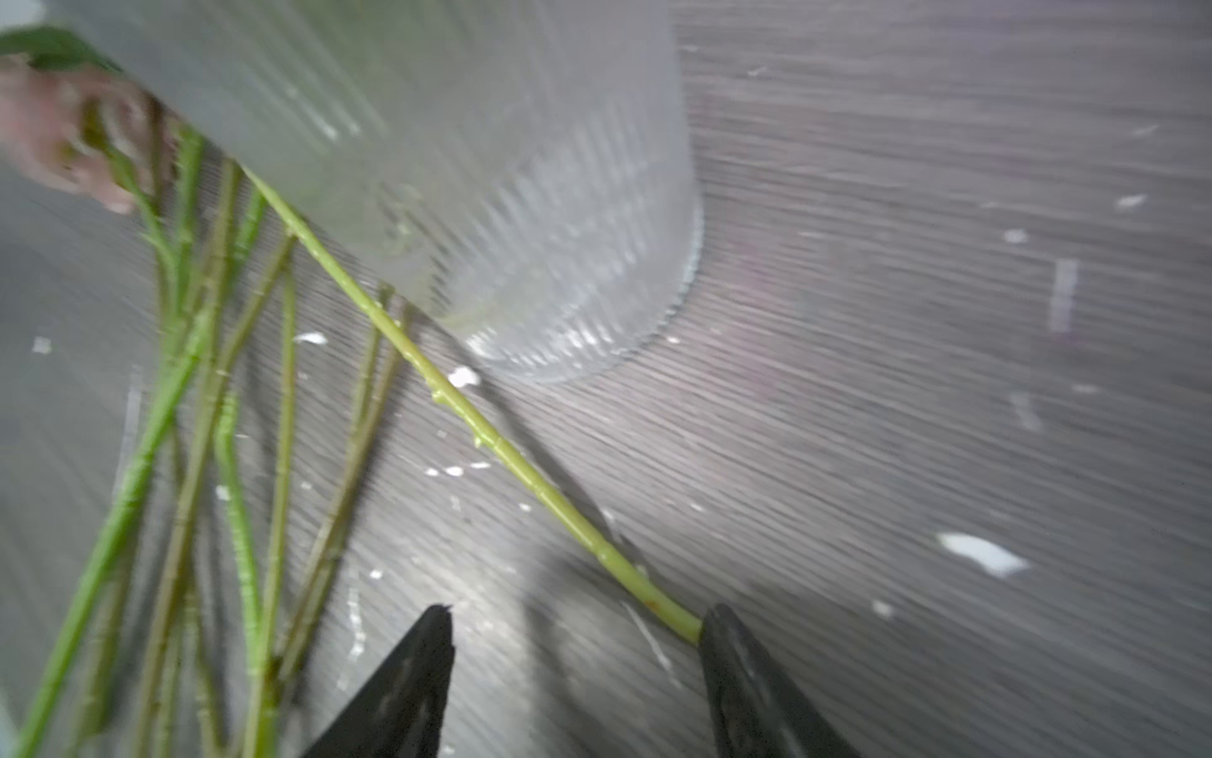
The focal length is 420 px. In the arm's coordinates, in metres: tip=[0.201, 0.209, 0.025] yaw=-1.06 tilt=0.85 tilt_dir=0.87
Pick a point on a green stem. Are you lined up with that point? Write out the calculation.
Green stem: at (679, 619)
Going straight down, the gripper lands at: (601, 613)
Gap right in the image: about 0.020 m
Gap up in the image: about -0.001 m
Image right, in the arm's axes = (cos(yaw), sin(yaw)) = (cos(-1.06), sin(-1.06)) = (0.489, -0.872)
Image up, in the arm's axes = (-sin(yaw), cos(yaw)) = (0.872, 0.489)
Move = gap right * image right + gap up * image up = 0.020 * (0.489, -0.872) + (-0.001) * (0.872, 0.489) = (0.009, -0.018) m
Target = tip + move = (0.201, 0.209) + (0.009, -0.018) = (0.210, 0.191) m
Distance to move = sqrt(0.009^2 + (-0.018)^2) = 0.02012 m
Lined up (within 0.02 m)? 0.02012 >= 0.02, so no
